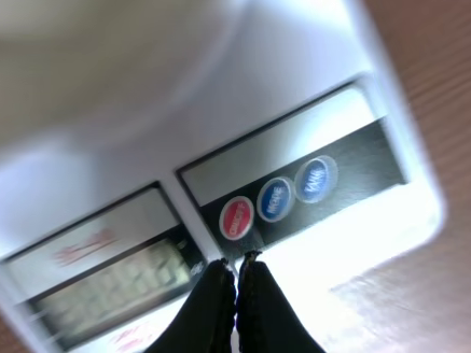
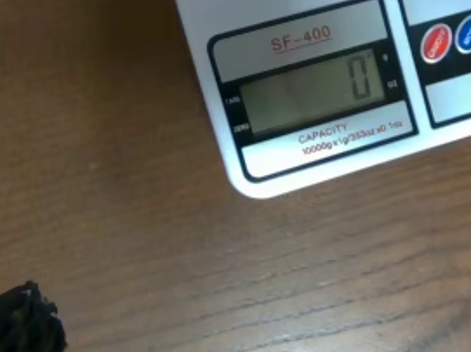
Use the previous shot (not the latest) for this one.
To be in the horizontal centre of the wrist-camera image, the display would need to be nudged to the right.
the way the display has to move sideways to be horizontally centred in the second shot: left.
